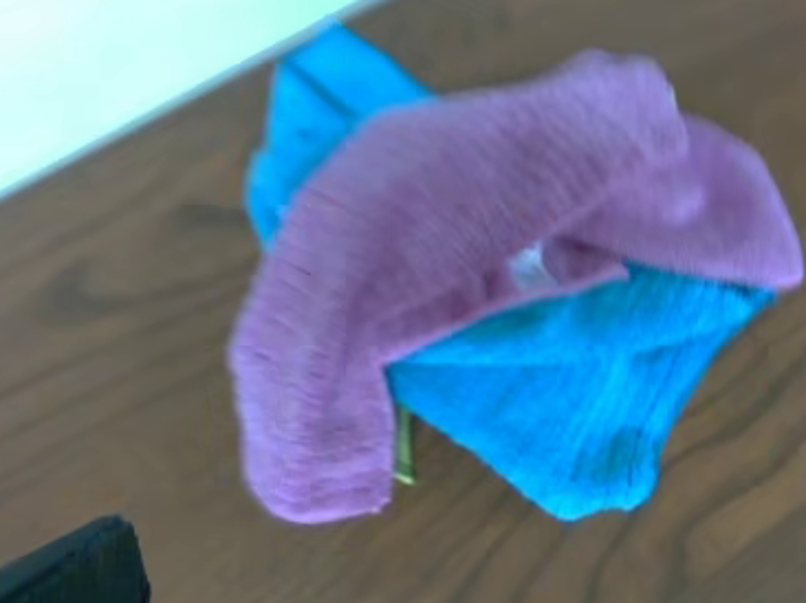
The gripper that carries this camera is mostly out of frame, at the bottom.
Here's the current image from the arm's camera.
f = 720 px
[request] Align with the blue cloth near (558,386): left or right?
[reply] right
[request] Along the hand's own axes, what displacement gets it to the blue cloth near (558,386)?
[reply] right by 30 mm / down by 73 mm / forward by 176 mm
